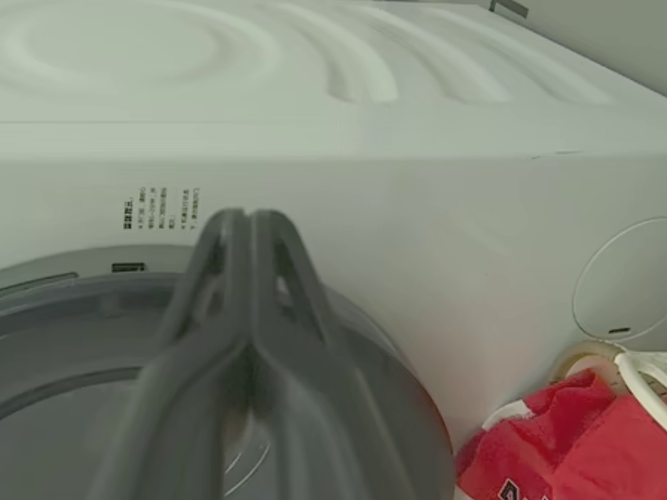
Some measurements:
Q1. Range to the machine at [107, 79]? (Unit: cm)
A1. Around 48.4cm

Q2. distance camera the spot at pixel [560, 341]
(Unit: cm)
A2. Around 56.0cm

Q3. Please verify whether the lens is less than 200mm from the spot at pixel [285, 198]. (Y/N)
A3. N

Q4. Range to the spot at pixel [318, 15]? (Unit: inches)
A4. Around 27.9in

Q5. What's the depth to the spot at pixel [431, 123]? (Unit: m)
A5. Around 0.494m

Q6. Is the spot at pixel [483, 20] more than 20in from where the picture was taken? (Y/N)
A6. Y

